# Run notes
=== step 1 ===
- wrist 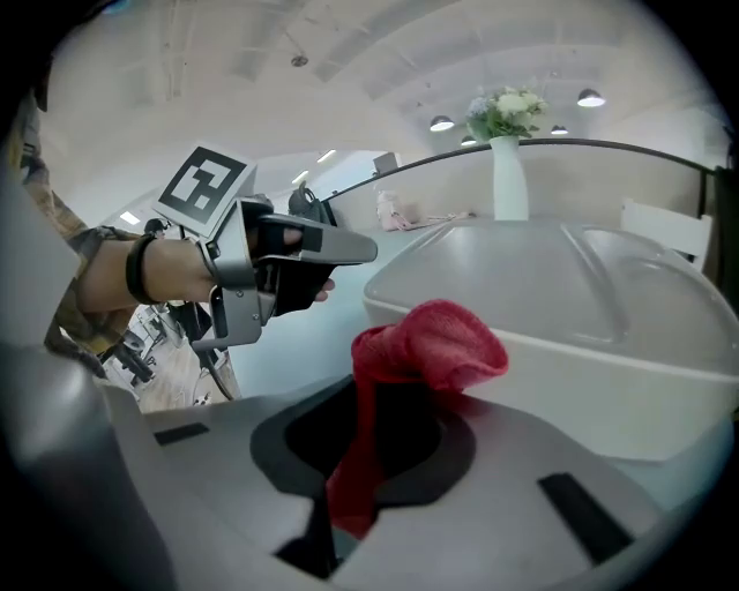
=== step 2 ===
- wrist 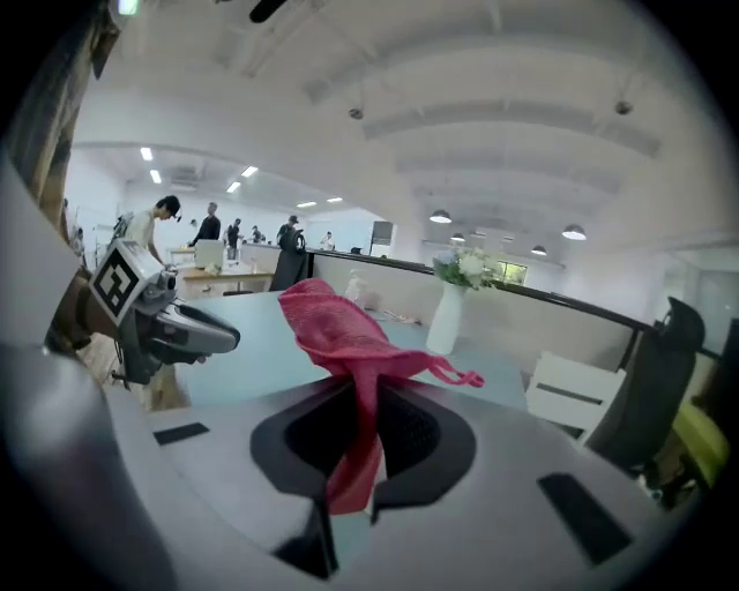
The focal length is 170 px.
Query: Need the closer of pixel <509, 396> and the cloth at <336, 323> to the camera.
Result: Between pixel <509, 396> and the cloth at <336, 323>, the one closer to the camera is the cloth at <336, 323>.
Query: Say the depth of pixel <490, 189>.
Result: Along the camera's viewing axis, pixel <490, 189> is 138.2 inches out.
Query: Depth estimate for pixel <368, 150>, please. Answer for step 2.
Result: The estimated depth of pixel <368, 150> from the camera is 129.8 inches.
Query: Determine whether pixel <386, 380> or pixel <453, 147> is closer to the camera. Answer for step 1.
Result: Between pixel <386, 380> and pixel <453, 147>, the one that comes first in depth is pixel <386, 380>.
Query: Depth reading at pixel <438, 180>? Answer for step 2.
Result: The depth of pixel <438, 180> is 155.5 inches.
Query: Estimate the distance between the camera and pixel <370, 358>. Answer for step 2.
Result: The image puts pixel <370, 358> at a depth of 3.7 inches.
